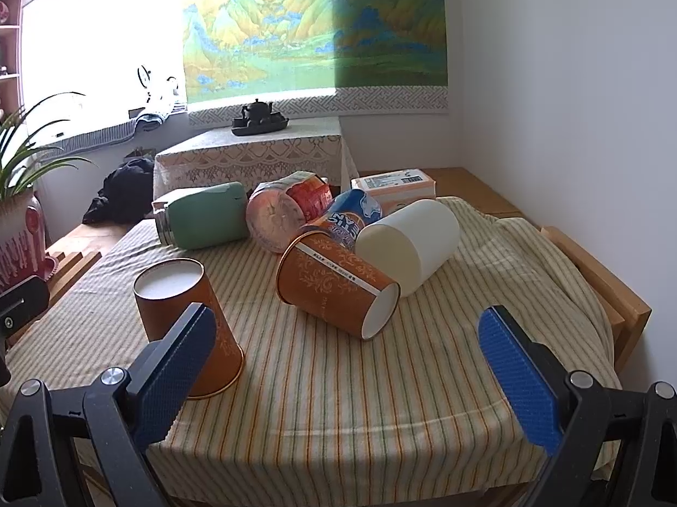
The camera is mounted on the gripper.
<question>Judging by the image, how wide do you think the orange patterned paper cup @ (321, 277) is in m?</question>
<answer>0.058 m</answer>
<question>Say the depth of the orange patterned paper cup @ (321, 277). [m]</question>
<answer>0.257 m</answer>
<question>Measure the orange patterned paper cup @ (321, 277) for me, longest side. [m]</question>
<answer>0.101 m</answer>
<question>How far does the camera sit from the cream-white cylindrical cup @ (409, 243) in m?</question>
<answer>0.282 m</answer>
<question>Could you tell me how far apart the cream-white cylindrical cup @ (409, 243) and the orange patterned paper cup @ (321, 277) really are in m?</question>
<answer>0.081 m</answer>
